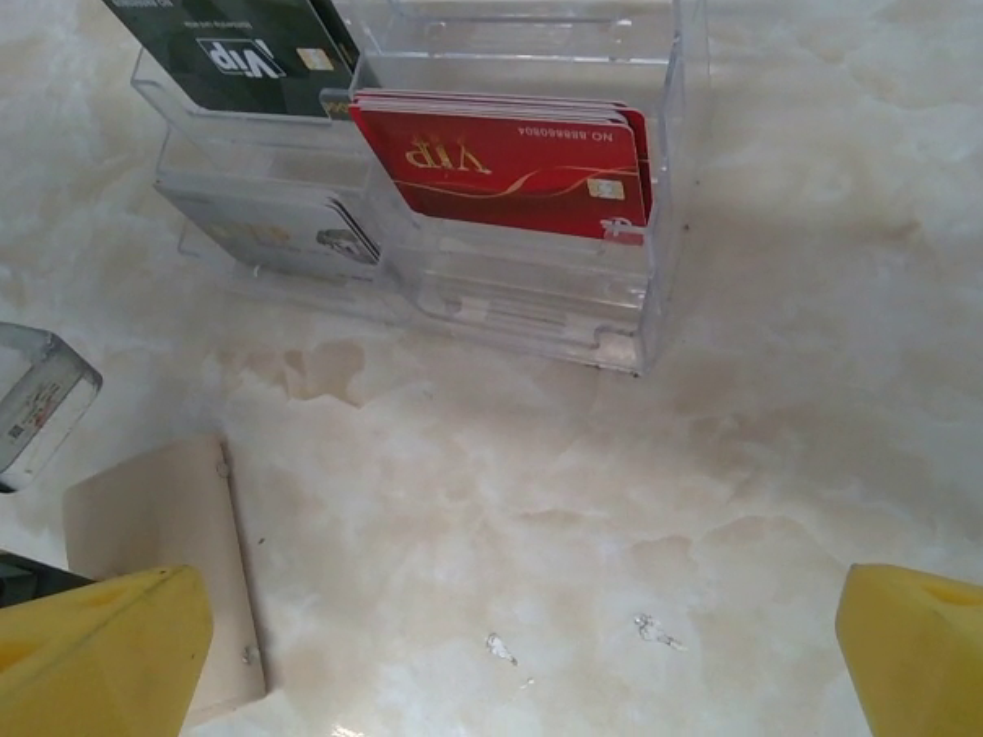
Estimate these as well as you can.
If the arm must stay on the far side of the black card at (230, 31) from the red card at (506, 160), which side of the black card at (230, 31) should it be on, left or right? left
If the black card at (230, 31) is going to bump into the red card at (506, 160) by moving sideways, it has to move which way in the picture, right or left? right
